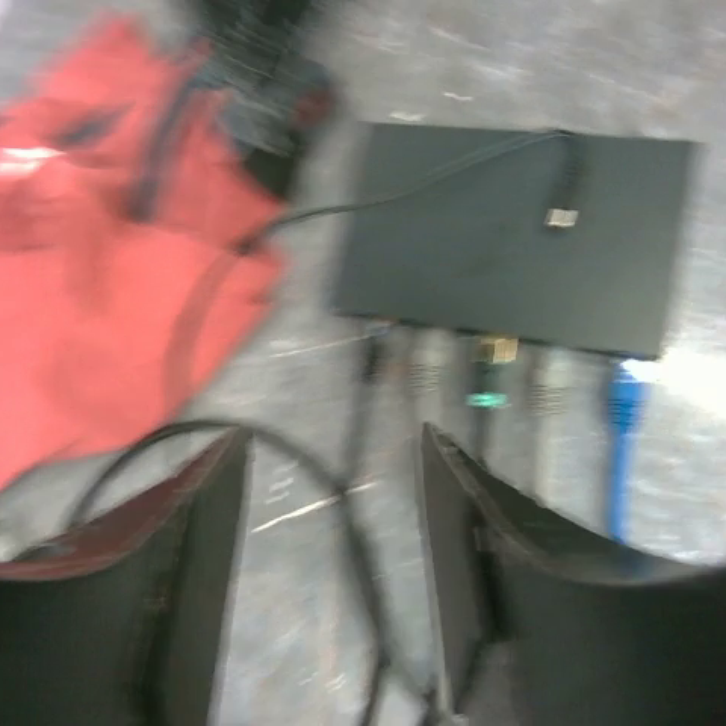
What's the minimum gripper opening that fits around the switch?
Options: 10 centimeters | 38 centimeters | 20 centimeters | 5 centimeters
10 centimeters
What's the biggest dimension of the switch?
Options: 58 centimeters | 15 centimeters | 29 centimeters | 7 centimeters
15 centimeters
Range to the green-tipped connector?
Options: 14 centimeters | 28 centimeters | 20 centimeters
28 centimeters
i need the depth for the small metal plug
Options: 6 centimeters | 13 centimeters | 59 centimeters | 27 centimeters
27 centimeters
